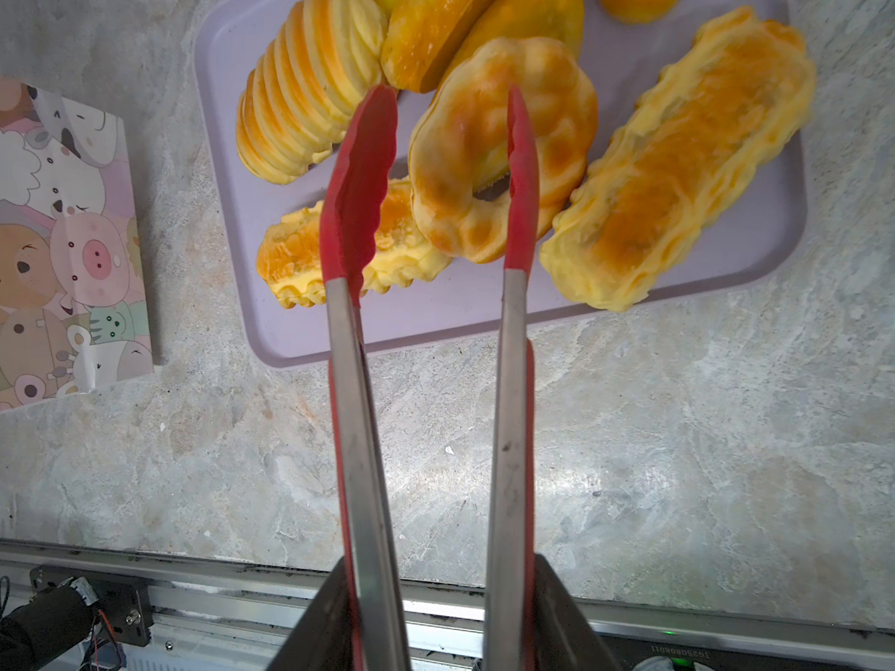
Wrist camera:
<question>In which direction and by how much should the end effector translate sideways to align with the lilac tray near <446, 308>?</question>
<answer>0.8 cm to the right, more or less.</answer>
<question>How much does the wrist need to advance for the fingertips to be even with the lilac tray near <446, 308>?</question>
<answer>The lilac tray near <446, 308> is 19.5 cm ahead.</answer>
